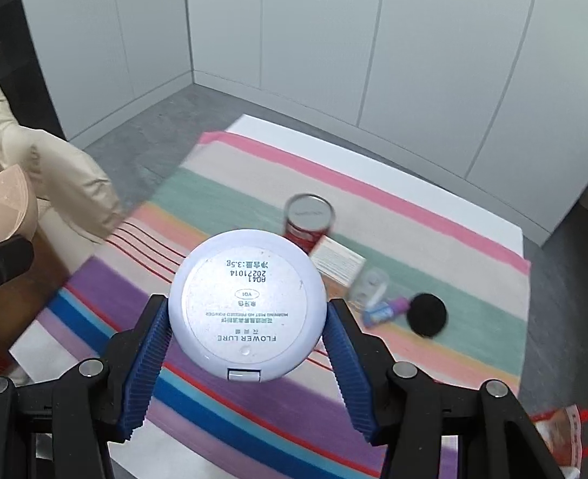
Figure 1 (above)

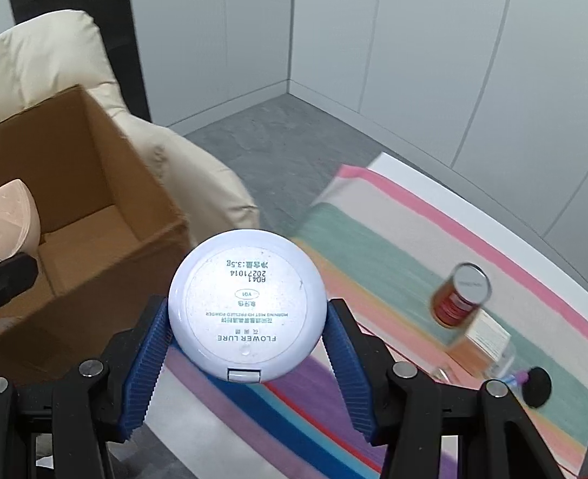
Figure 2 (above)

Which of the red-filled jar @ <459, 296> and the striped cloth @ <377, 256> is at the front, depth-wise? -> the red-filled jar
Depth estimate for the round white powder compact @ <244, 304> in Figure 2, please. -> 11.0 centimetres
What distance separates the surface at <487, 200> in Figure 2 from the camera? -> 114.2 centimetres
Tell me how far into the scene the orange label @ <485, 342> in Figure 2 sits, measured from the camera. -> 30.6 centimetres
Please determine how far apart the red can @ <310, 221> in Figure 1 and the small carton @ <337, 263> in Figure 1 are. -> 5.6 centimetres
